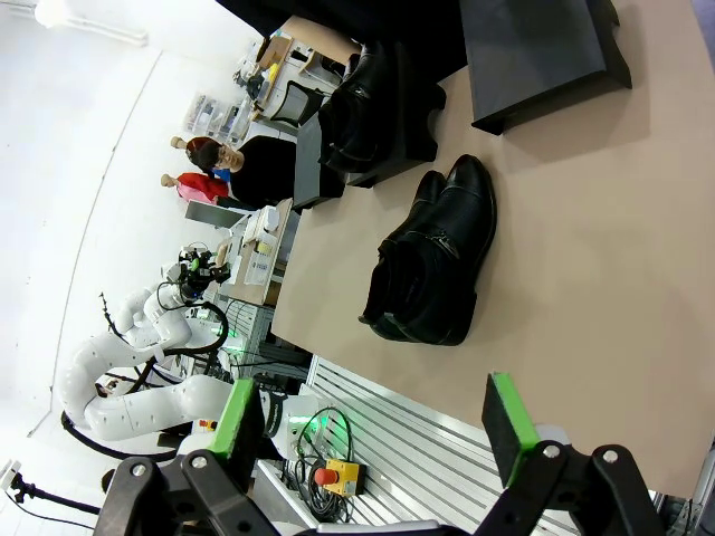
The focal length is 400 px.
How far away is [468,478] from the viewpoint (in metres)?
0.578

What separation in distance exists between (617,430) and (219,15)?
19.346ft

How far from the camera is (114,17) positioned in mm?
4050

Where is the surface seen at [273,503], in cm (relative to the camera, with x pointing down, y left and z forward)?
(68.1, 25.6, 106.5)

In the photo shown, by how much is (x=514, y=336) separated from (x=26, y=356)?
532.0cm

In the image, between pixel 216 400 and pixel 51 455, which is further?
pixel 51 455

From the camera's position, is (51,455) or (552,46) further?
(51,455)

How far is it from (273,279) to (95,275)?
3.479m

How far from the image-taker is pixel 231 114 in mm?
5439

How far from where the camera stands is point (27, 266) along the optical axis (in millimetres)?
3741

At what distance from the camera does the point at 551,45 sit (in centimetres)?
37.6

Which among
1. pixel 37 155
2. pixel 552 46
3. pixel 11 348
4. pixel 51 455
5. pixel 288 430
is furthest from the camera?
pixel 37 155

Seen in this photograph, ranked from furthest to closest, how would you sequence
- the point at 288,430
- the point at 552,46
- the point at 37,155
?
1. the point at 37,155
2. the point at 288,430
3. the point at 552,46

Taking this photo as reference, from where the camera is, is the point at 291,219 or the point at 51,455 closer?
the point at 291,219

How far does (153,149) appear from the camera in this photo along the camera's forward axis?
4.788 m

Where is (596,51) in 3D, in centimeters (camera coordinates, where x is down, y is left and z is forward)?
(-23.6, -25.0, 32.6)

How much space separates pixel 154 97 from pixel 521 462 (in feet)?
19.951

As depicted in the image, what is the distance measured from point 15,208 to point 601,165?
5.644 meters

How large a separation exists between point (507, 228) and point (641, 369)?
0.252 metres

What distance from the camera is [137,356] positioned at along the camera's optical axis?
1.023 meters

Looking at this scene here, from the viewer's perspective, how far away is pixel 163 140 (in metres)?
4.872

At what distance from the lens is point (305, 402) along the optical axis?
107.9 centimetres

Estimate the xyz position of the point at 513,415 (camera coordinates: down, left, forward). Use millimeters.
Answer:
(46, -51, 122)
